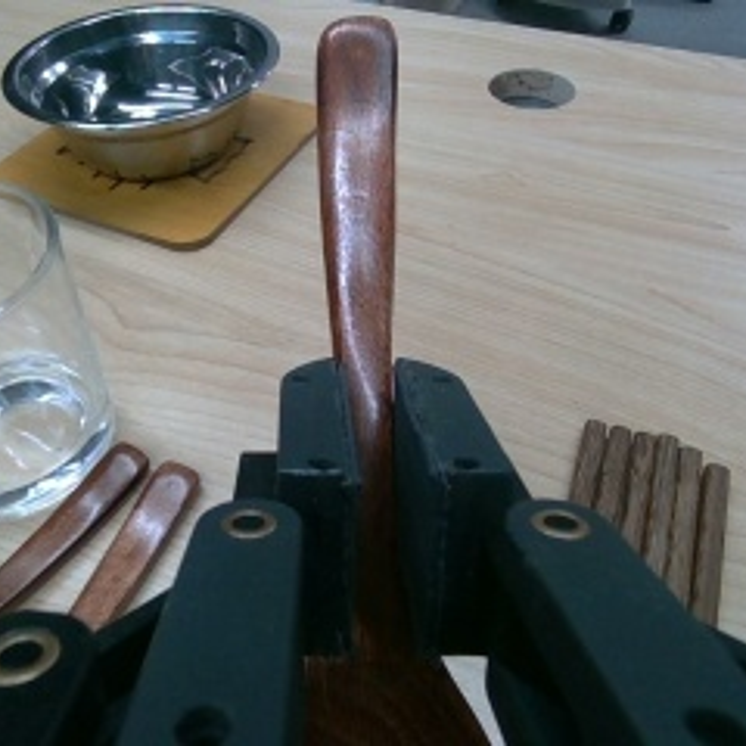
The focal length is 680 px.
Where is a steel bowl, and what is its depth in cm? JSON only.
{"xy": [138, 76], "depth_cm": 36.3}
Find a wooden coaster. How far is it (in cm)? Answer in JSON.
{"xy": [641, 480], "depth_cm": 21.2}
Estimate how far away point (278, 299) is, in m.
0.284
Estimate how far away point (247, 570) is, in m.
0.063
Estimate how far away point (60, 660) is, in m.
0.055
